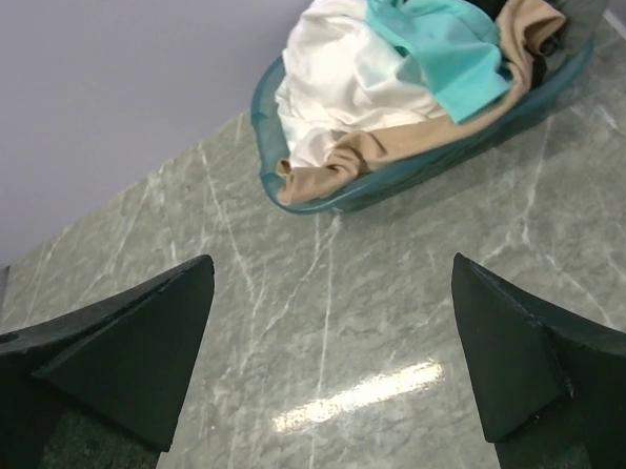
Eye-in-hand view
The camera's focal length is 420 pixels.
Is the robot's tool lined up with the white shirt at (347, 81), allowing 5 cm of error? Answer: No.
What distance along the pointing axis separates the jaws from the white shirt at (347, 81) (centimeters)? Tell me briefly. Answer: 29.7 cm from the fingertips.
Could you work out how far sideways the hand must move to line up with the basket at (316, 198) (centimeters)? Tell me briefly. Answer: 2.5 cm to the left.
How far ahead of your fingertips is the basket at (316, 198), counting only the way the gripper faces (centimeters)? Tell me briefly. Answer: 19.7 cm from the fingertips.
